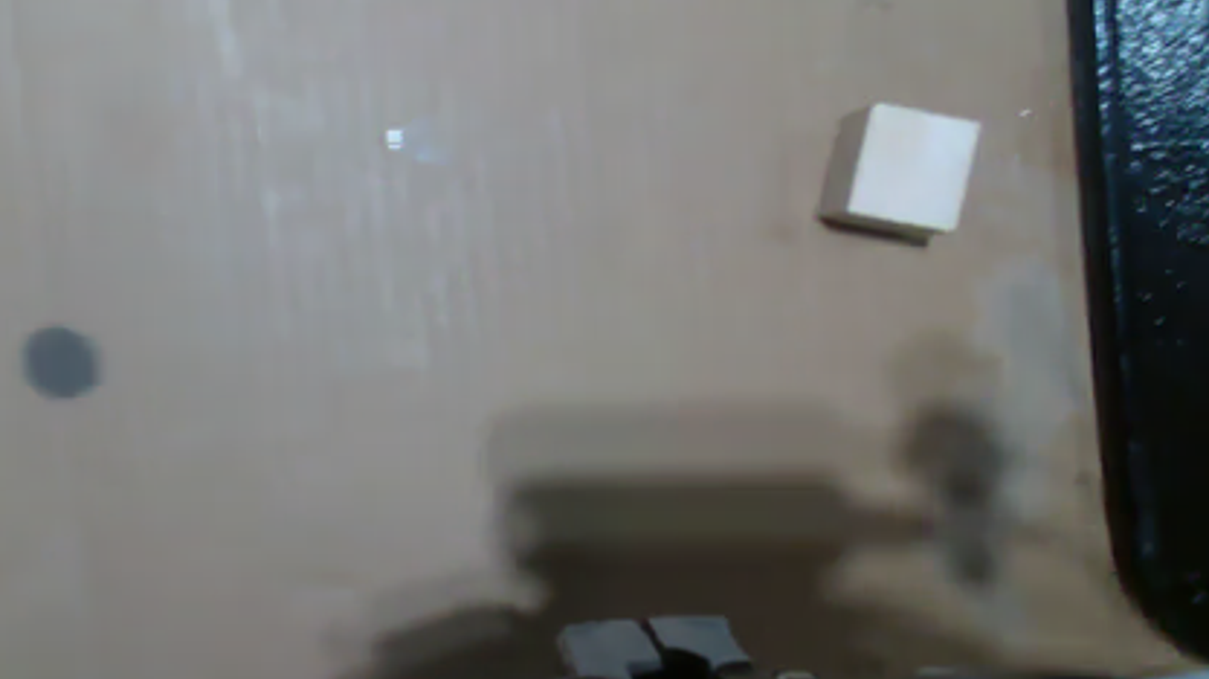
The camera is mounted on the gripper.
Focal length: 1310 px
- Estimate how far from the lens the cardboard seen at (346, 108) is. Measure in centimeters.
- 34.7 centimeters, roughly.
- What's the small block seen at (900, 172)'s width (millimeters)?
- Maybe 33 millimeters.
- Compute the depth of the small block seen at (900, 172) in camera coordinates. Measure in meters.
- Estimated at 0.329 meters.
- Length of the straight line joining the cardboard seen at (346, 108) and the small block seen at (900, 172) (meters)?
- 0.142 meters or so.
